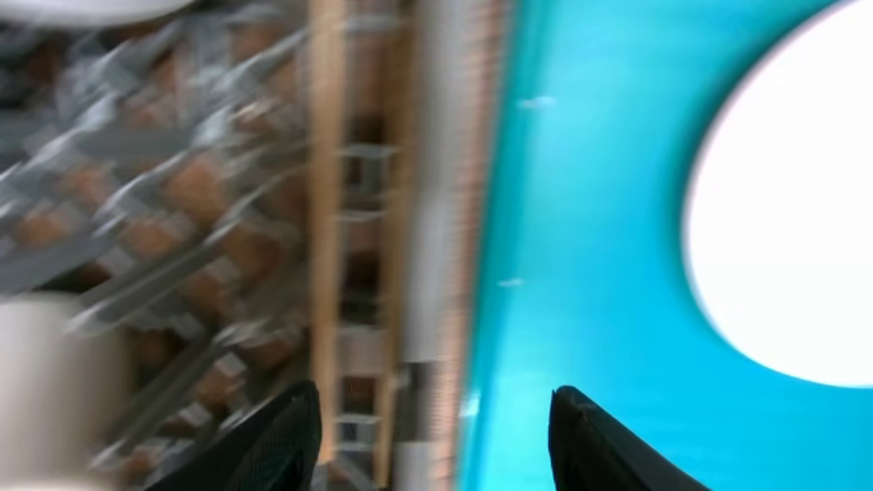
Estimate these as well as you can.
> Would you say the white cup at pixel x=64, y=368 is left or right of the gripper?
Left.
> how much further forward from the fingertips to the white cup at pixel x=64, y=368
2.5in.
